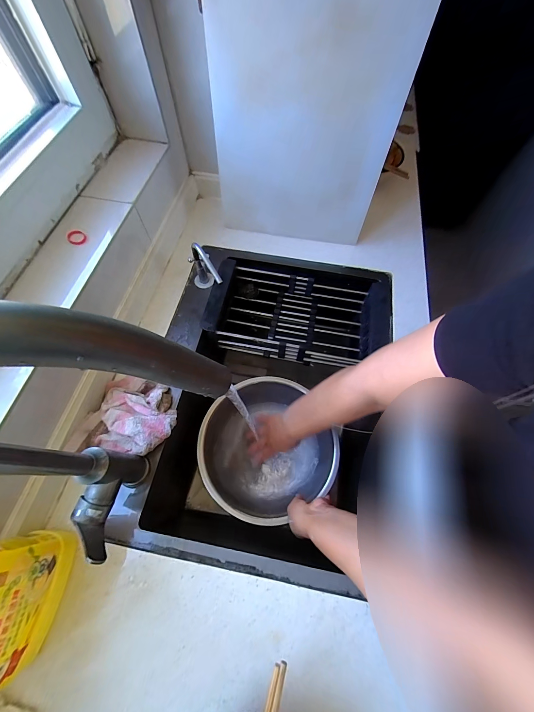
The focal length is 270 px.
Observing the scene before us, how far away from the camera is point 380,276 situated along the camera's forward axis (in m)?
0.632

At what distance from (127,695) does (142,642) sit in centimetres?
4.6

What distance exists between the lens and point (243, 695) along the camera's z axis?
1.074 ft

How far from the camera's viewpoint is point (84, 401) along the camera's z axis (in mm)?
451

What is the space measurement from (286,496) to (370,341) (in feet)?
1.254

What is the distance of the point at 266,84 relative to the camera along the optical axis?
442 mm

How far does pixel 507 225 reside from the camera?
1.239 meters

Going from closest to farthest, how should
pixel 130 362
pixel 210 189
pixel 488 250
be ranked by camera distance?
pixel 130 362
pixel 210 189
pixel 488 250

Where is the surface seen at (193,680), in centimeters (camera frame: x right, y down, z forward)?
(-9.0, 39.6, 33.4)

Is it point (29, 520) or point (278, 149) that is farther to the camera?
point (278, 149)

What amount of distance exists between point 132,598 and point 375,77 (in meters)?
1.026

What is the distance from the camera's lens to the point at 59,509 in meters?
0.415

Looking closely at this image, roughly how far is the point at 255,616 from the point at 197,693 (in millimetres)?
98

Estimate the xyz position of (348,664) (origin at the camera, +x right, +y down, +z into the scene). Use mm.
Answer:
(103, 391, 346)

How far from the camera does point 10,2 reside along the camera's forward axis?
0.384 metres

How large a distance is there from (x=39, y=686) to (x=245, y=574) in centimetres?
26.8

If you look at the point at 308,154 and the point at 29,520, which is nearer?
the point at 29,520

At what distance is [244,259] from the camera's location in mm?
651

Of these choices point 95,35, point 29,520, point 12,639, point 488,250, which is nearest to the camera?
point 12,639

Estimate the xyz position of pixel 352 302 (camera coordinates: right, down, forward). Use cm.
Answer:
(21.2, -13.3, 67.5)

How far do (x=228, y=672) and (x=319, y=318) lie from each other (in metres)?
0.615

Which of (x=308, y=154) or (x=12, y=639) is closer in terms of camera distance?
(x=12, y=639)

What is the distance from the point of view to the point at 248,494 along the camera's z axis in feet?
1.967
